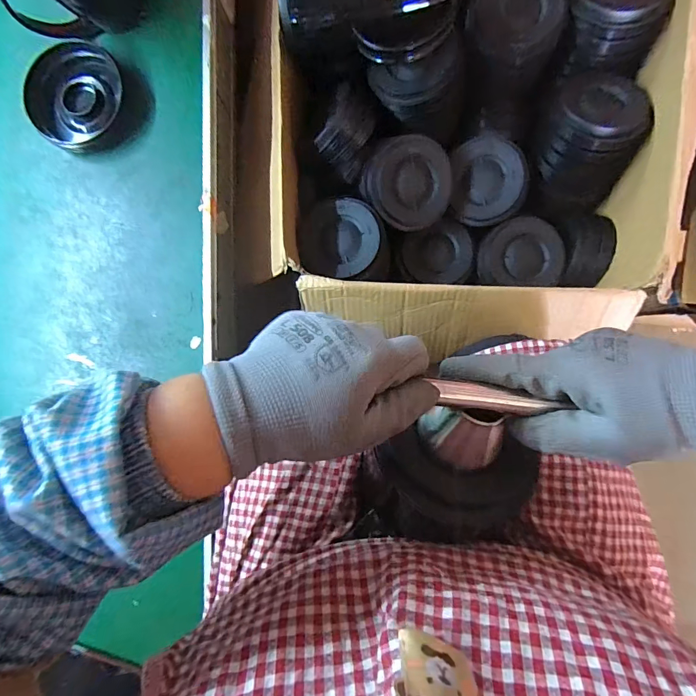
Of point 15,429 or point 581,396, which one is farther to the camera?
point 581,396

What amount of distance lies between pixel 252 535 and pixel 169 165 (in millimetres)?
433

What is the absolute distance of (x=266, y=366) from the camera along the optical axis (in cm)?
21.1

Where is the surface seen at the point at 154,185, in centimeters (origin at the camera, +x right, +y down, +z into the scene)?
(-23.7, -19.9, 49.7)

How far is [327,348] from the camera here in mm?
216

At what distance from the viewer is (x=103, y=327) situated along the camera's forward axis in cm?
49.5

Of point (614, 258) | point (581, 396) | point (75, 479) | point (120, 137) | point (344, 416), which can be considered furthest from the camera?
point (614, 258)

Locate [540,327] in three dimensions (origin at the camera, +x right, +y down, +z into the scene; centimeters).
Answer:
(24.1, -2.6, 50.8)

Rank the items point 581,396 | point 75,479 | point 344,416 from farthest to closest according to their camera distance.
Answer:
1. point 581,396
2. point 344,416
3. point 75,479

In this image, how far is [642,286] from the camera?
469 millimetres

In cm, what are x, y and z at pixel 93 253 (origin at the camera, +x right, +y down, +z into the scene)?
(-31.3, -11.7, 50.0)

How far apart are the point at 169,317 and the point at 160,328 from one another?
1.7 centimetres

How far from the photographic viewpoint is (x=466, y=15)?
0.524 metres

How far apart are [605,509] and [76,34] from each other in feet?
2.482

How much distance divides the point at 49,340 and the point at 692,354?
0.620 metres

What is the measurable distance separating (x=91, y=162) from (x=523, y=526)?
2.051ft

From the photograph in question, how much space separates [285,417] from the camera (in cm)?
19.9

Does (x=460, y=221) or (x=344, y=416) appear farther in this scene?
(x=460, y=221)

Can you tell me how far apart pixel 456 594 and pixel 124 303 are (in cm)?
47.4

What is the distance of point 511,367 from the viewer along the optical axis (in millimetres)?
252

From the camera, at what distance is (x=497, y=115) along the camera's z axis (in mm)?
609

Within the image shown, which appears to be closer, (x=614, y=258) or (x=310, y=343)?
(x=310, y=343)

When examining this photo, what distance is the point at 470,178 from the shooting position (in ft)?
1.978
